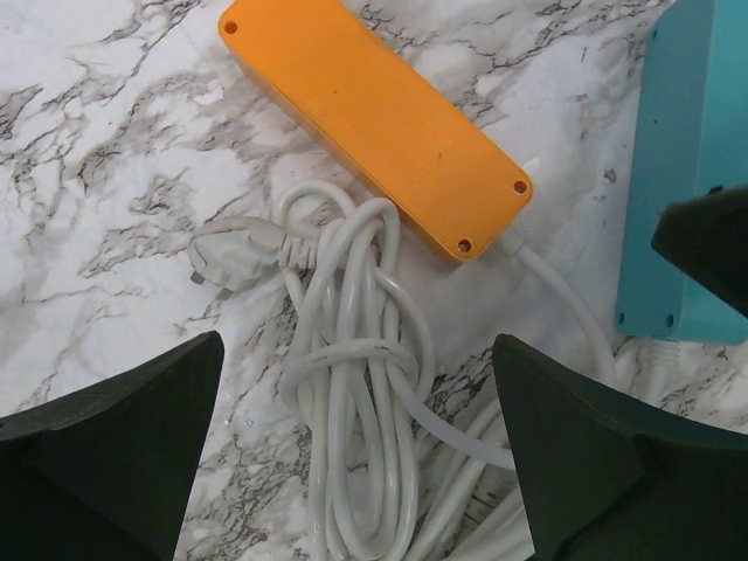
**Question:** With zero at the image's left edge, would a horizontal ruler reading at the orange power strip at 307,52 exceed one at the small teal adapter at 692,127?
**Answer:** no

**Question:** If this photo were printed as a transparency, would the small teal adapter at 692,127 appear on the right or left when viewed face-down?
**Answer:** left

